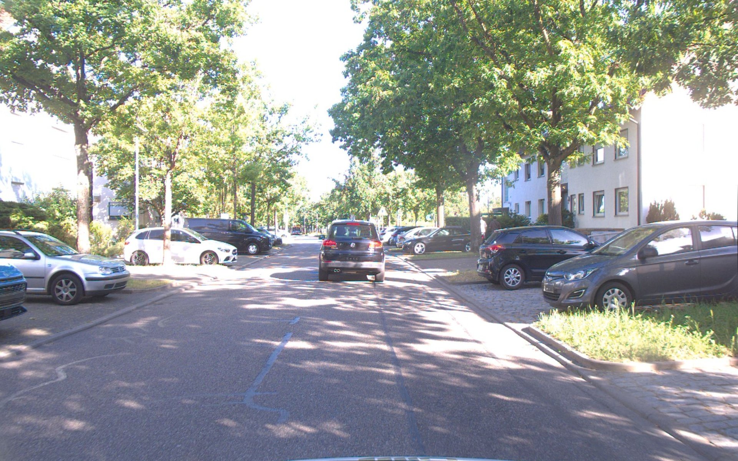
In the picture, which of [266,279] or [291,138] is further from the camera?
[291,138]

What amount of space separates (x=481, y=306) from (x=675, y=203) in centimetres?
2013

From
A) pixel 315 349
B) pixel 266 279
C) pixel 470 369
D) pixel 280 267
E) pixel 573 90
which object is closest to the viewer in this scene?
pixel 470 369

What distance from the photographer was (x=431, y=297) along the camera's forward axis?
44.8ft

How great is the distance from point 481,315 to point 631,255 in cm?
268

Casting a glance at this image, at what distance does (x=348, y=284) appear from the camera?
15868 mm

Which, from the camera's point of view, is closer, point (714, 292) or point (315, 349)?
point (315, 349)

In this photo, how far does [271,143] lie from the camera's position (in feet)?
130

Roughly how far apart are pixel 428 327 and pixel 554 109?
10671 millimetres

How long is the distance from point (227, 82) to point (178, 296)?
6.75m

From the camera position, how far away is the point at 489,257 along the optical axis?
15.3 m

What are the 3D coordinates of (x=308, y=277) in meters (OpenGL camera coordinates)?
(-1.92, -1.39, -17.95)

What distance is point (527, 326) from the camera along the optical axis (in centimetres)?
982

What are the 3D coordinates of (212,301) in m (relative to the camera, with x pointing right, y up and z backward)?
(-3.35, -1.47, -12.80)

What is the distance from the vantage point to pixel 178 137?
22047mm

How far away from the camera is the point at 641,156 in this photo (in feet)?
98.3

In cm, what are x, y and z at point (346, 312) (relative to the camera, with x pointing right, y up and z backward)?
(-49, -143, -1082)

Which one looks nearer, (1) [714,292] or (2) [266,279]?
(1) [714,292]

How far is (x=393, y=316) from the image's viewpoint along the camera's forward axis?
1049cm

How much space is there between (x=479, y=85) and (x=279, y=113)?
27.4m

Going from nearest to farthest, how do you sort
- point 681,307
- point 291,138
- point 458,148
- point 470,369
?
point 470,369, point 681,307, point 458,148, point 291,138

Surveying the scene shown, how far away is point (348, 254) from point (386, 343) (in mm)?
8109

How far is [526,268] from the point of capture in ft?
49.9
